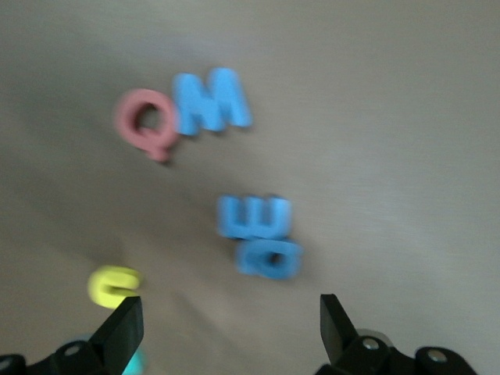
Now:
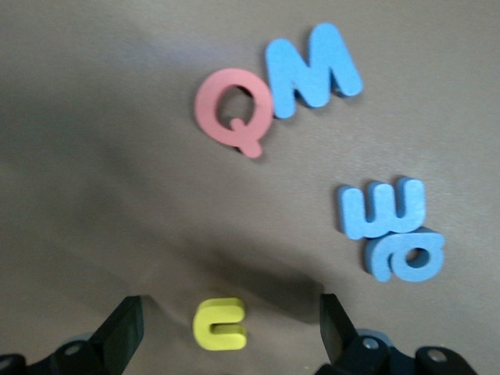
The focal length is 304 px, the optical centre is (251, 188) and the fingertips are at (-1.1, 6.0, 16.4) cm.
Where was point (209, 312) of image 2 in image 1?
[110, 276]
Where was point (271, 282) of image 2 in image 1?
[163, 261]
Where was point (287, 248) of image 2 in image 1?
[178, 236]
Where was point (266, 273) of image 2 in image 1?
[160, 253]
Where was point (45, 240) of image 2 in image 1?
out of view
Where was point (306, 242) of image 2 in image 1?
[192, 234]
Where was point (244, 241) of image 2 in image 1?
[145, 225]
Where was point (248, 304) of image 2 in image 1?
[143, 276]
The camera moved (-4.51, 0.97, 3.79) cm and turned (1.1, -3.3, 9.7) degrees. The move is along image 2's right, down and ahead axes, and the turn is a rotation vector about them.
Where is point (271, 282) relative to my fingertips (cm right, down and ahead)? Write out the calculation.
Match in image 1: (163, 261)
Lens distortion: small
With the camera's turn undone = (163, 261) rotated by (-1.1, 3.3, -9.7) degrees = (195, 278)
Shift in x = 195 - 271 = -76 px
Pixels from centre = 195 - 251 = -56 px
Depth = (focal length · move right - pixels from centre · move ahead) / shift = (304 · (-4.51) - (-56) · 3.79) / (-76) = (-1371.04 - (-212.24)) / (-76) = -1158.8 / (-76) = 15.2 cm
Right of the camera = (x - centre x) · depth / focal length = (271 - 251) · 15.2 / 304 = 1.0 cm
Down from the camera = (y - centre y) · depth / focal length = (282 - 188) · 15.2 / 304 = 4.7 cm
Offset = (right, down, depth) - fingertips = (1.0, 4.7, 15.2) - (-1.1, 6.0, 16.4) = (2.1, -1.3, -1.2) cm
Would the fingertips close on that exact spot? maybe
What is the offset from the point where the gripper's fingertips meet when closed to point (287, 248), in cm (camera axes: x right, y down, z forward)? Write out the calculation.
Match in image 1: (178, 236)
Lens distortion: small
With the camera's turn undone = (178, 236) rotated by (-1.1, 3.3, -9.7) degrees = (205, 251)
Shift in x = 205 - 287 = -82 px
Pixels from centre = 205 - 251 = -46 px
Depth = (focal length · move right - pixels from centre · move ahead) / shift = (304 · (-4.51) - (-46) · 3.79) / (-82) = (-1371.04 - (-174.34)) / (-82) = -1196.7 / (-82) = 14.6 cm
Right of the camera = (x - centre x) · depth / focal length = (287 - 251) · 14.6 / 304 = 1.7 cm
Down from the camera = (y - centre y) · depth / focal length = (248 - 188) · 14.6 / 304 = 2.9 cm
Offset = (right, down, depth) - fingertips = (1.7, 2.9, 14.6) - (-1.1, 6.0, 16.4) = (2.8, -3.1, -1.8) cm
Would the fingertips close on that exact spot? no
